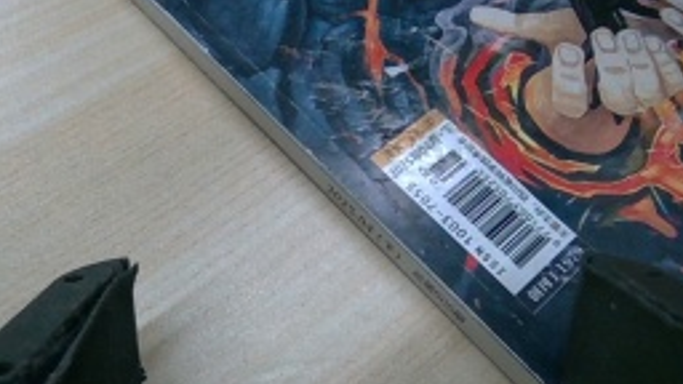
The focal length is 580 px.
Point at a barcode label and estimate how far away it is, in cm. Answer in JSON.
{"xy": [481, 201], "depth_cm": 11.4}
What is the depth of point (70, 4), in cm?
14.3
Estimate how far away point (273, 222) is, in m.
0.121
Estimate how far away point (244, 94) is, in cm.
12.6
